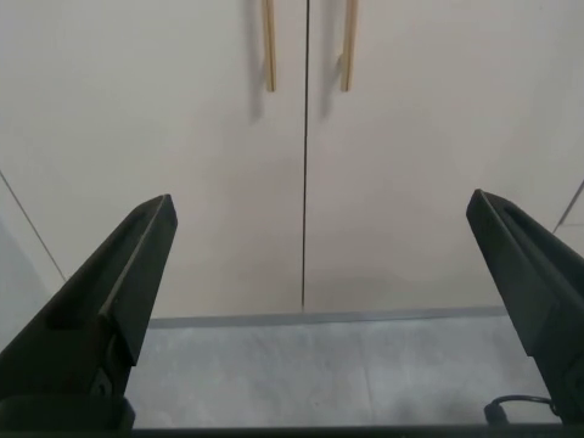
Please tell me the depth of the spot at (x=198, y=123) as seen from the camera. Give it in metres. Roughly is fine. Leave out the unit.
0.46
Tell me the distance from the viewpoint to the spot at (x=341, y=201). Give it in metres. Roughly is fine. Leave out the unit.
0.56
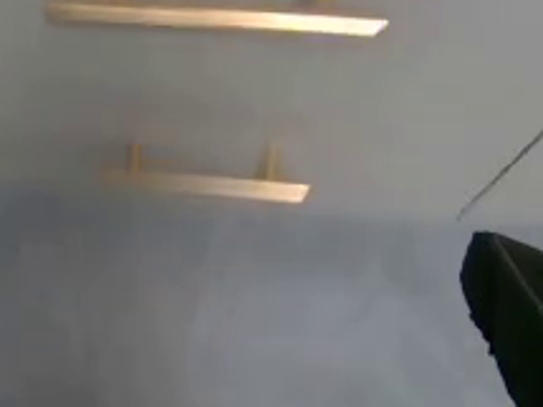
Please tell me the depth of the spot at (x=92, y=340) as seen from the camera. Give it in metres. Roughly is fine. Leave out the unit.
0.69
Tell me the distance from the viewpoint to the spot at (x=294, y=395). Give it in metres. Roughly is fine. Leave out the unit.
0.69
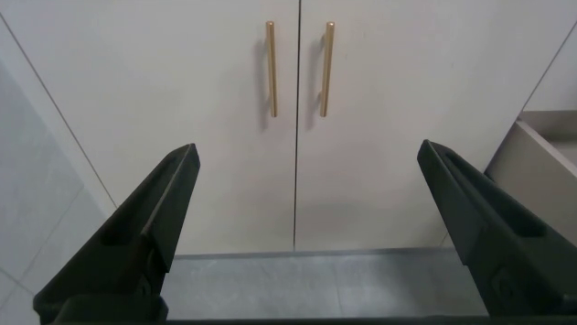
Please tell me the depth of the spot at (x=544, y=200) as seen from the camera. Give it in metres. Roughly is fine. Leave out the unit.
0.53
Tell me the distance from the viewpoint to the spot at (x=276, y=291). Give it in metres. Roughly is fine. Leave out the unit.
0.80
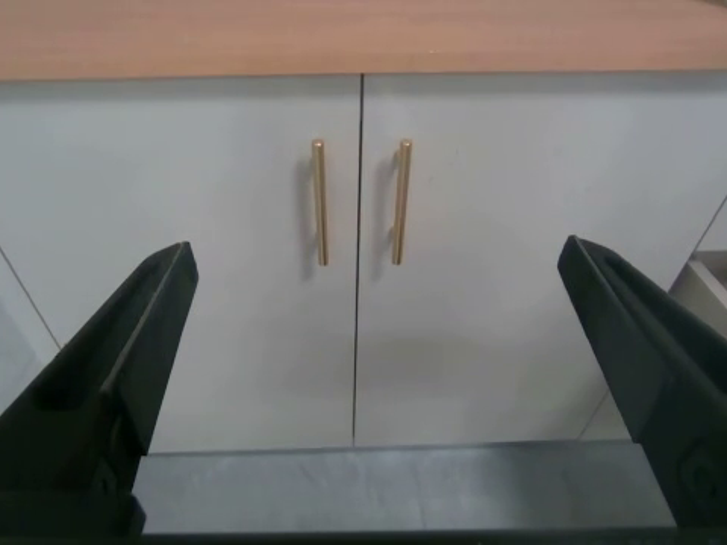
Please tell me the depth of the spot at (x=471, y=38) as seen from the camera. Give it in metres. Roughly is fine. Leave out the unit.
0.46
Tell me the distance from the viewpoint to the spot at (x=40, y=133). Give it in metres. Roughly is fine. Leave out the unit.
0.39
